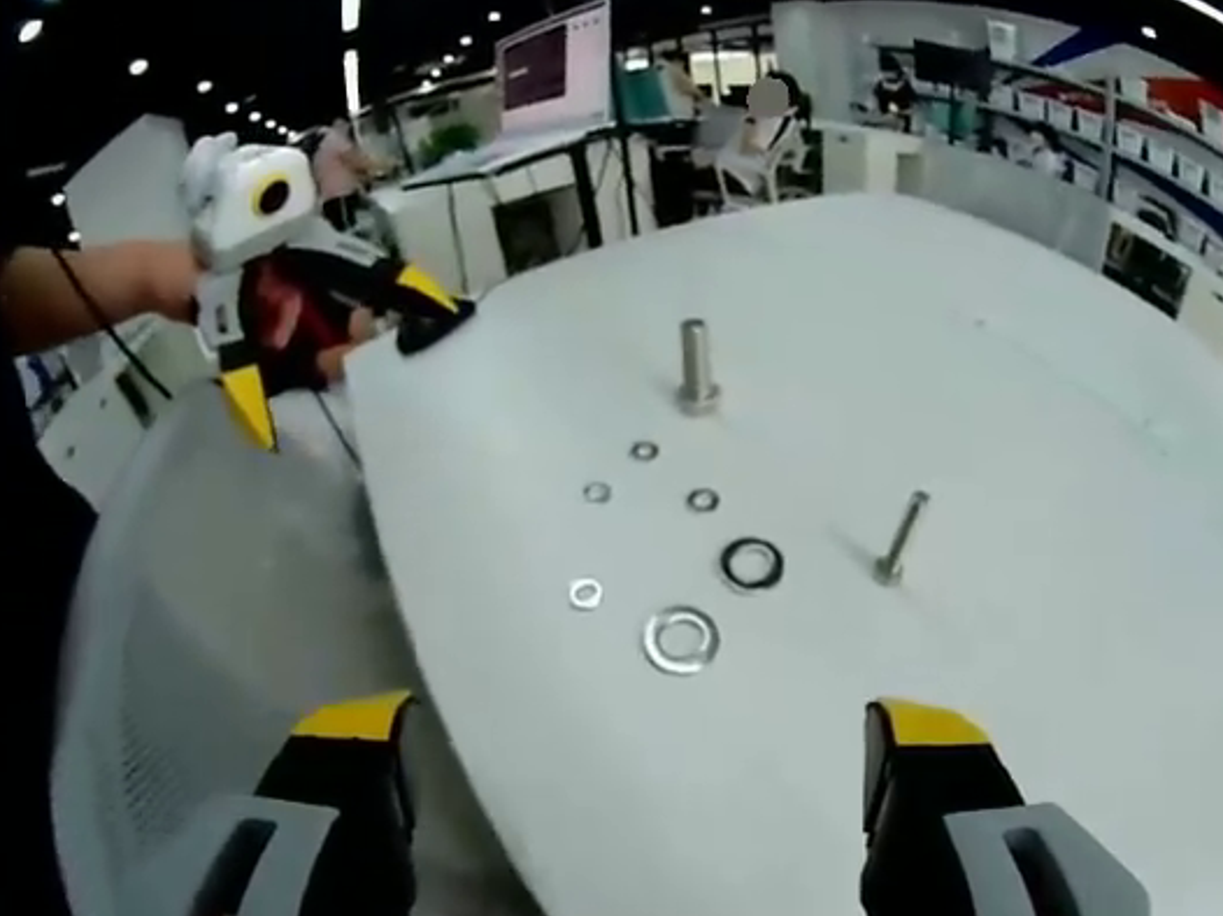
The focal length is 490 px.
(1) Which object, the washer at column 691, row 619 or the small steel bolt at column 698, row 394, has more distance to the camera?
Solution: small steel bolt
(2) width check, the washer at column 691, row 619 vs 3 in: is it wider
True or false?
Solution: False.
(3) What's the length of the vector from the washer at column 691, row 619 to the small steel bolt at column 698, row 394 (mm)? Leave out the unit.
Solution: 168
